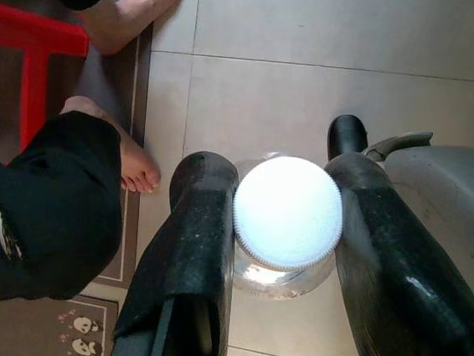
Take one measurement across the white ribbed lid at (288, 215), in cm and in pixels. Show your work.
Real size ≈ 2.8 cm
Opposite edges: (288, 157), (288, 270)
Apparent size = 270 - 157 = 113 px
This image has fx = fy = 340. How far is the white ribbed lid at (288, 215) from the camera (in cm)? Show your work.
Distance from the camera = focal length × real size / apparent size = 340 × 2.8 / 113 = 8.4 cm
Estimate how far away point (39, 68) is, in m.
0.605
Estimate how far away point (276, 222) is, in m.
0.079
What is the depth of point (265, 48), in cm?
63.1
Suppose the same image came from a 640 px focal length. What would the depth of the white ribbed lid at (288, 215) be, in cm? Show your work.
Distance from the camera = focal length × real size / apparent size = 640 × 2.8 / 113 = 15.9 cm
